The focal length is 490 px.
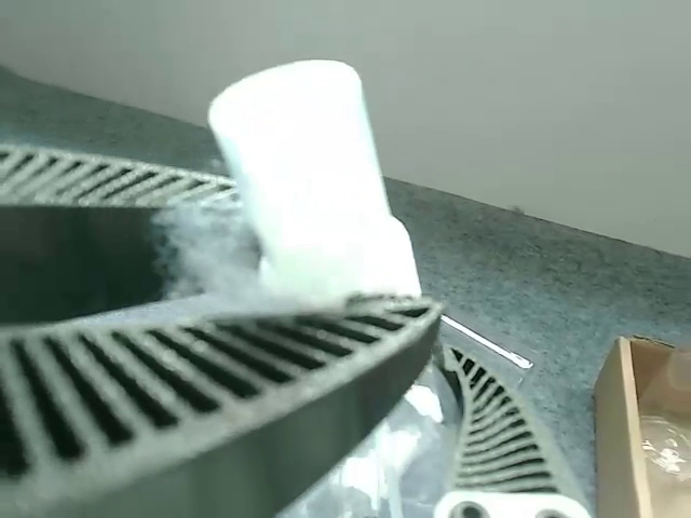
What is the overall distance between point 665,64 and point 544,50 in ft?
0.283

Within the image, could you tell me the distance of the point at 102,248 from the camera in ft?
0.256

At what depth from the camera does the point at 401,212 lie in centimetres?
43.3

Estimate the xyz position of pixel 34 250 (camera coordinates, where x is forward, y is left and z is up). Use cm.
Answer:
(7.4, 4.9, 0.1)

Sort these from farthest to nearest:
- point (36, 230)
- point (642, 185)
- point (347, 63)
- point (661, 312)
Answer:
point (347, 63) > point (642, 185) > point (661, 312) > point (36, 230)

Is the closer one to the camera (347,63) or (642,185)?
(642,185)

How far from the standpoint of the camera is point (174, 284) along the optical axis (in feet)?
0.274

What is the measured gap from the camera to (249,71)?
1.587ft

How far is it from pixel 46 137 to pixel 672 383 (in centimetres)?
54.4

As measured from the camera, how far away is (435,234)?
408 millimetres

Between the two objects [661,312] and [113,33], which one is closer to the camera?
[661,312]

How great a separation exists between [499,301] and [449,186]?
0.530 ft

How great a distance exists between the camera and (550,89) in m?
0.395

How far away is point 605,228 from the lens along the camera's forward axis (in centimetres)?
43.6

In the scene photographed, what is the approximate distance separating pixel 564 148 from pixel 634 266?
113 millimetres

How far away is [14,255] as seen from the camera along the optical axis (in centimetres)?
7.2

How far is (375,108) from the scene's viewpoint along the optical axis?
1.499 feet

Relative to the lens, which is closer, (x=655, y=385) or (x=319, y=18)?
(x=655, y=385)

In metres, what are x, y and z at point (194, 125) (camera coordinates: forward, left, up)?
(0.539, 0.180, 0.148)

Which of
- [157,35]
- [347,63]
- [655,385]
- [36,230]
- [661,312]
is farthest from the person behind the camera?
[157,35]

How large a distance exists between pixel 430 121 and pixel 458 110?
0.027 meters

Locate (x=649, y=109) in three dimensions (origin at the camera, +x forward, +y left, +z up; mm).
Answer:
(377, -225, 116)

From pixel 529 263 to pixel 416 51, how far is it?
8.00 inches
